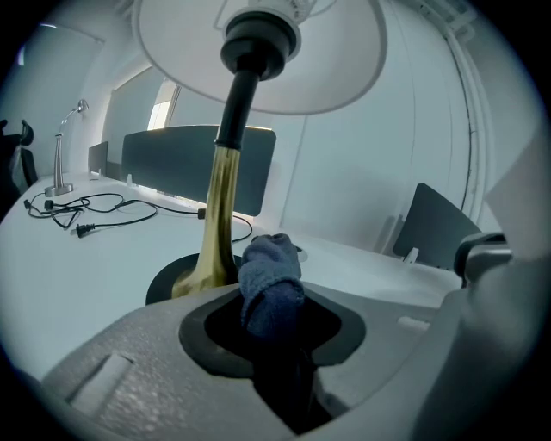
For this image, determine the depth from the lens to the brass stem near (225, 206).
Approximately 8.5 centimeters.
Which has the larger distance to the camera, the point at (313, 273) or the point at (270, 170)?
The point at (270, 170).
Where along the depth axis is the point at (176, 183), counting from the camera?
Approximately 37.9 centimeters.
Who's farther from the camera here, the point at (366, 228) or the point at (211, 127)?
The point at (366, 228).
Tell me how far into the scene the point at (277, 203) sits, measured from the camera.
Approximately 42.5 centimeters.
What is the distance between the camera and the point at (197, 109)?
Approximately 52.5 centimeters.
